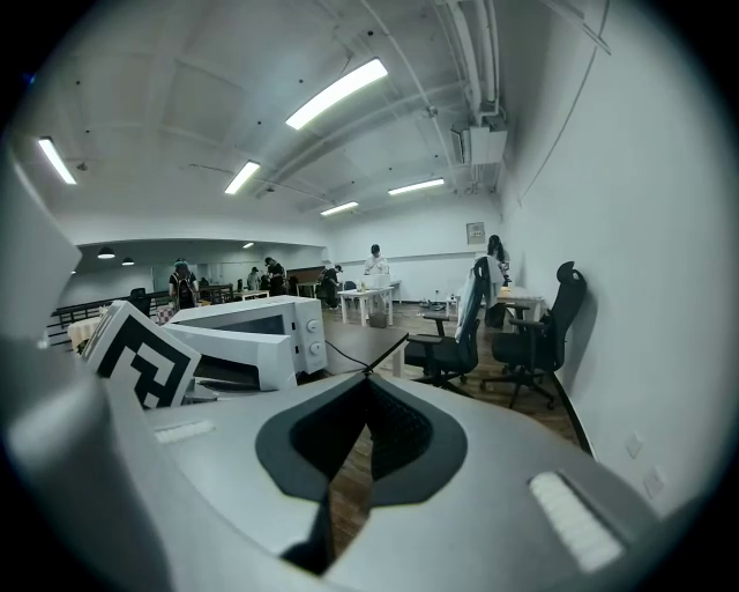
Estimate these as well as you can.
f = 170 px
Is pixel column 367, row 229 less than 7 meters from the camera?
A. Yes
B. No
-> A
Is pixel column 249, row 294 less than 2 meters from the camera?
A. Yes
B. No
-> B
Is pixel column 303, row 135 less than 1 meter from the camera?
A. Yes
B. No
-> B
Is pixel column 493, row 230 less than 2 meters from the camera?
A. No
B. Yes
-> A
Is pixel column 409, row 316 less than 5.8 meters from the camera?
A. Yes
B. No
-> A
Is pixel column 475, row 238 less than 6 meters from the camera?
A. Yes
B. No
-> A
